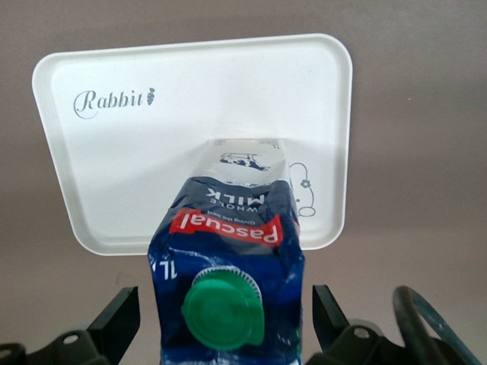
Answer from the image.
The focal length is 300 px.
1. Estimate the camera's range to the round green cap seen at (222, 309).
About 11.6 centimetres.
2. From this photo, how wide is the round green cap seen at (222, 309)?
About 3.2 centimetres.
